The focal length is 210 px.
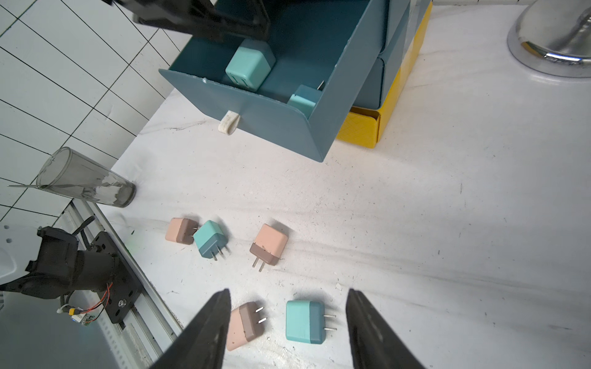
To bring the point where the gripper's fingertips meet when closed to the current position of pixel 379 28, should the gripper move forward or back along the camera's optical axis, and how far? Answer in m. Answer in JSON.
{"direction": "forward", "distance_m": 0.077}

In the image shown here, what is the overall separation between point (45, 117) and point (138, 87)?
213mm

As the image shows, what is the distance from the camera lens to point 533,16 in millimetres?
309

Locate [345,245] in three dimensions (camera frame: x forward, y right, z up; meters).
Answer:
(0.293, 0.081, -0.081)

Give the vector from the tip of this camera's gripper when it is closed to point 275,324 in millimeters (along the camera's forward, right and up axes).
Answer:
(190, -19, -129)

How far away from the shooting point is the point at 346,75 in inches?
6.07

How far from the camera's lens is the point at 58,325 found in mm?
410

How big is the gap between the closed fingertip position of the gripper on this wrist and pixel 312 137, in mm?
97

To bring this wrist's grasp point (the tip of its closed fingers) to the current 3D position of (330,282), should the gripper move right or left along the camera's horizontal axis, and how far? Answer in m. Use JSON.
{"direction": "right", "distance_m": 0.056}

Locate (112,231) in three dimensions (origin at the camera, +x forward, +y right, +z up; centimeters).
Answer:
(46.7, -39.7, -9.8)

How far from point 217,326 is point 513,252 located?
1.049 feet

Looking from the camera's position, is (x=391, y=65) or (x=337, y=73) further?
(x=391, y=65)

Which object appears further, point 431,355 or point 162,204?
point 162,204

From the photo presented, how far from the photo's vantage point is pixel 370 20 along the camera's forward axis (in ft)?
0.52

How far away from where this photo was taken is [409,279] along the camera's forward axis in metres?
0.25

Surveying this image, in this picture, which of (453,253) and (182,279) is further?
(182,279)

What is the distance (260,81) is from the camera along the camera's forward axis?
0.785 feet

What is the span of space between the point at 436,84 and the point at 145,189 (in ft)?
2.04

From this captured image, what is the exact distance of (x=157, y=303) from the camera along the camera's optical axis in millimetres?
359

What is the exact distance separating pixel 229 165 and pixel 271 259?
0.696ft

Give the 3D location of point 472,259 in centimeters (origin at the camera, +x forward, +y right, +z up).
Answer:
(24.1, 21.5, -8.2)

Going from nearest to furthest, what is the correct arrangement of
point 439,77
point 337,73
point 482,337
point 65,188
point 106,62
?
point 337,73
point 482,337
point 439,77
point 65,188
point 106,62

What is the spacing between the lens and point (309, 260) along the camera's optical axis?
30.2 centimetres

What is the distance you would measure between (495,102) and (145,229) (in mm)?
647

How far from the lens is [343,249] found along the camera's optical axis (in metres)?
0.29

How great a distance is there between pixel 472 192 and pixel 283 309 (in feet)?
0.95

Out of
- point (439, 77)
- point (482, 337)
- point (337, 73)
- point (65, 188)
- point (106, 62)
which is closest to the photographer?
point (337, 73)
